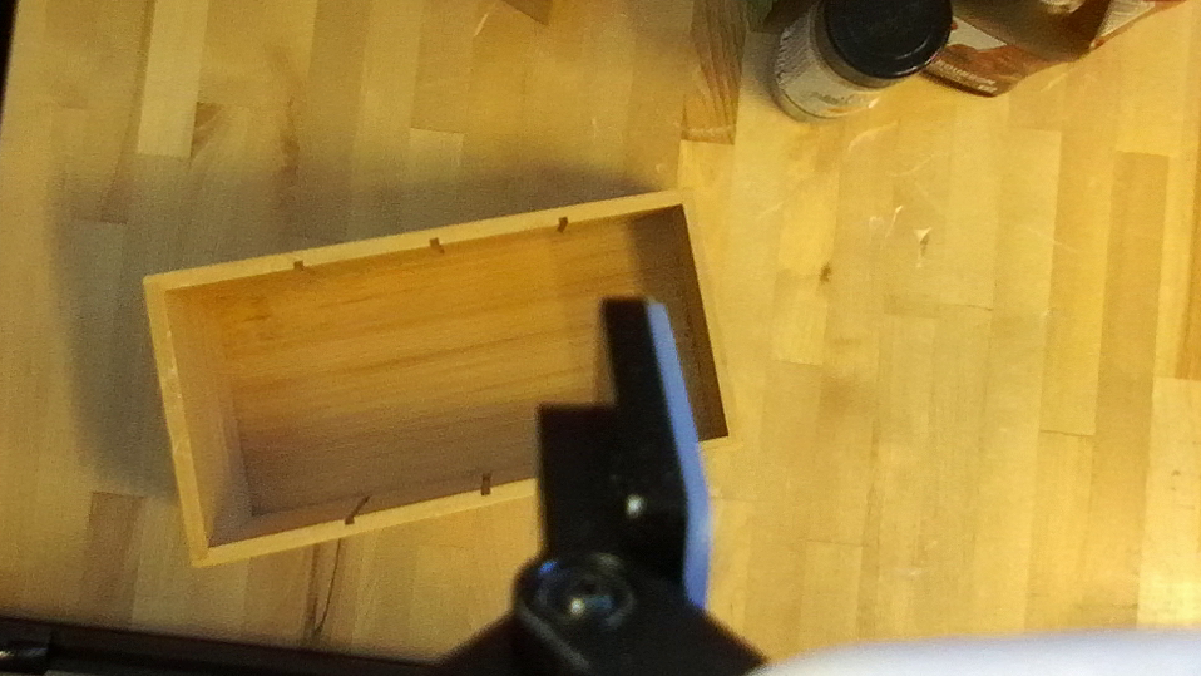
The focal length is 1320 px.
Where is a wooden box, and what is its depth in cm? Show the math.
Location: (365, 360)
Edge pixels: (167, 422), (706, 324)
Apparent size = sqrt((706 - 167)^2 + (422 - 324)^2) = 548 px
Real size ≈ 26.1 cm
Depth = focal length * real size / apparent size = 1320 * 26.1 / 548 = 62.9 cm
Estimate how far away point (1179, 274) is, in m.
0.680
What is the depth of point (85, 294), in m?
0.683
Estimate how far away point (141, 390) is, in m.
0.679
